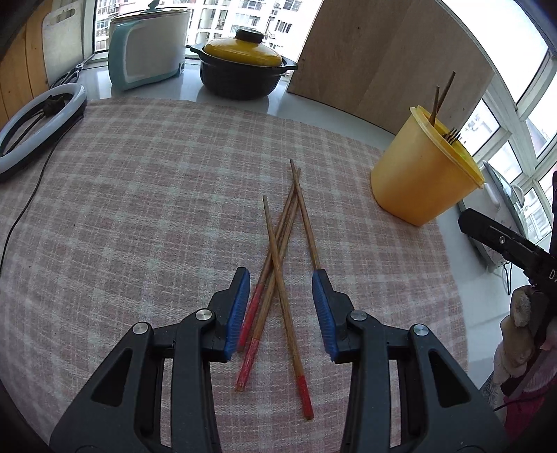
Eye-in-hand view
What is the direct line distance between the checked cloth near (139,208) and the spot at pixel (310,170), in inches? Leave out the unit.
8.5

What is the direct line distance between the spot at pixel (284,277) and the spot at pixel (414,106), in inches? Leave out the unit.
21.4

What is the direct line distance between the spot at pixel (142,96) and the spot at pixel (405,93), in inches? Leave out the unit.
22.6

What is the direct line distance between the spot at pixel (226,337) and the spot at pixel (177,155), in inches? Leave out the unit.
8.7

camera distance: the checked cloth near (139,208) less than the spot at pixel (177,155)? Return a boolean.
True

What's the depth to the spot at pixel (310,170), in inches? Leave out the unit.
11.1

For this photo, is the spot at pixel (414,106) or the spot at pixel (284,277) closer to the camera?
spot at pixel (284,277)

